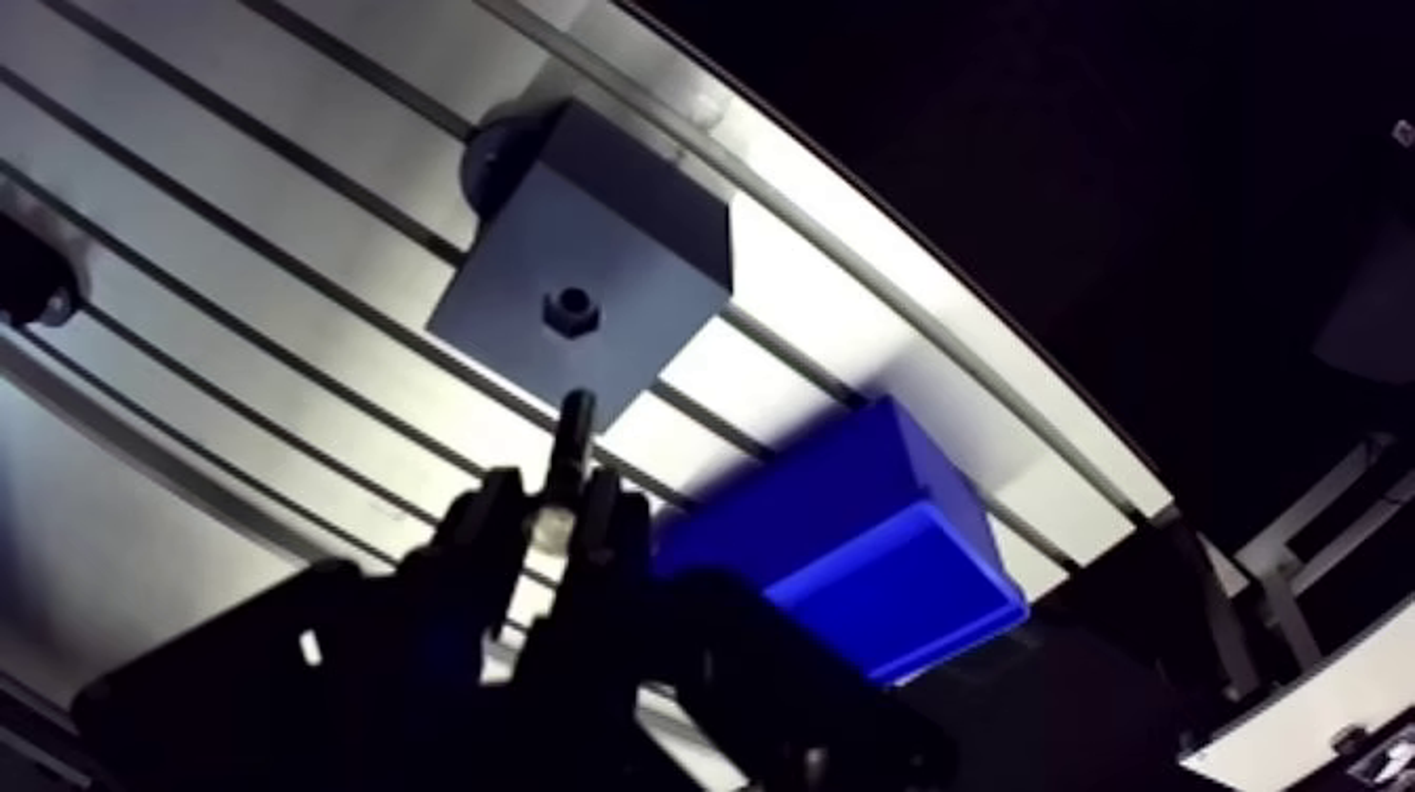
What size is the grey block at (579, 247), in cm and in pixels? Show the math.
Actual size ≈ 9.7 cm
Endpoints: (497, 372), (647, 147)
Apparent size = √((647 - 497)² + (372 - 147)²) = 270 px
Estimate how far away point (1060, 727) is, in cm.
200.1
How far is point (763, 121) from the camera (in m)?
0.283
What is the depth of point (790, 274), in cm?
32.3
